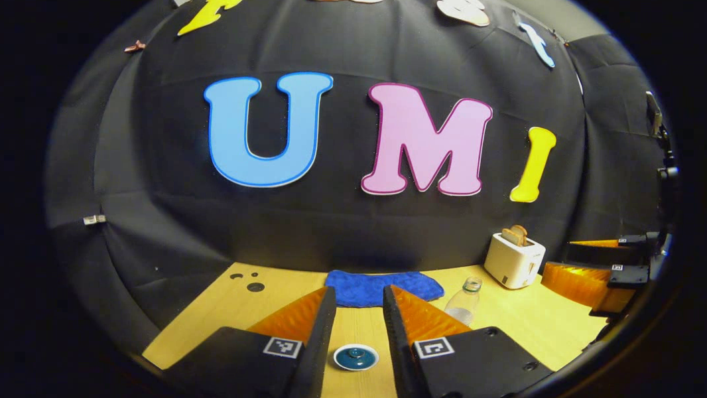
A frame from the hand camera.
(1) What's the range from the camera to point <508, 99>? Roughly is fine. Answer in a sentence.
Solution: It's roughly 42 cm from the lens.
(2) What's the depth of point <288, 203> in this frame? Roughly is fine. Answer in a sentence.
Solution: I'd estimate 52 cm.
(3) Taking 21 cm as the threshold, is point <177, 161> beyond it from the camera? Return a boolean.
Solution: true
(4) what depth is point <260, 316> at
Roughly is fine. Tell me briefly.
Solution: Depth: 41 cm.
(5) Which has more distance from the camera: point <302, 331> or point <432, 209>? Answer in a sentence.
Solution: I'd go with point <432, 209>.
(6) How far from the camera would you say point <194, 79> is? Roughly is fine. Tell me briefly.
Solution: 36 cm, roughly.
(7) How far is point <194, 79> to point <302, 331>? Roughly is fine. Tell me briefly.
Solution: Estimated: 67 cm.
